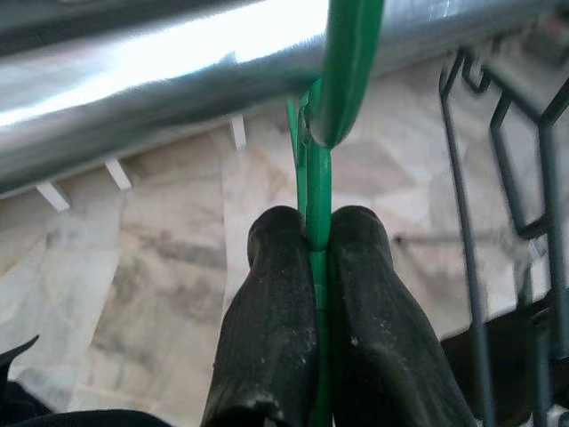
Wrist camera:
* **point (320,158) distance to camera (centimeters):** 7.8
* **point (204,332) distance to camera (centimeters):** 83.5
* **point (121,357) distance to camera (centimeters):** 80.9
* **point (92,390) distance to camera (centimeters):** 77.3
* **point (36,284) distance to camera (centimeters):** 91.6
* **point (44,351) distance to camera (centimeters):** 82.3
